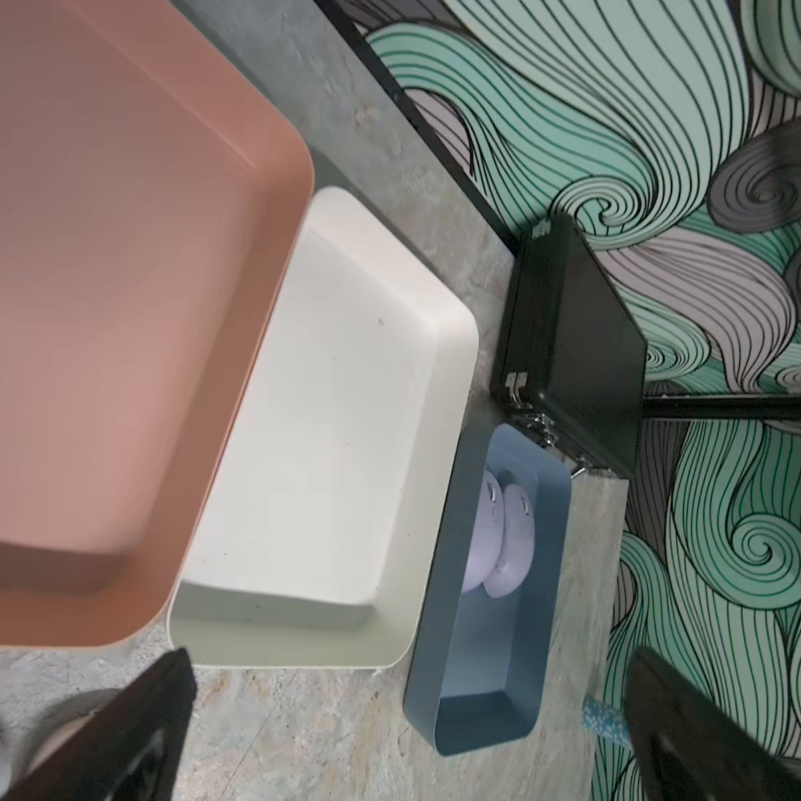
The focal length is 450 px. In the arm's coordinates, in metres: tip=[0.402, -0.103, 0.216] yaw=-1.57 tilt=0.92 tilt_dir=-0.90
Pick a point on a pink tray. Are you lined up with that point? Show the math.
Pink tray: at (44, 187)
Going straight down, the gripper lands at: (131, 525)
Error right in the picture: about -0.041 m
Error up in the picture: about 0.153 m
Picture right, in the arm's axes = (cos(yaw), sin(yaw)) = (cos(-1.57), sin(-1.57)) = (0.001, -1.000)
Picture up, in the arm's axes = (-sin(yaw), cos(yaw)) = (1.000, 0.001)
Move = error right * picture right + error up * picture up = -0.041 * (0.001, -1.000) + 0.153 * (1.000, 0.001) = (0.153, 0.041) m
New position = tip + move = (0.402, -0.103) + (0.153, 0.041) = (0.555, -0.062) m
Distance to move = sqrt(0.153^2 + 0.041^2) = 0.158 m
Lined up (within 0.02 m)? 0.158 >= 0.02, so no
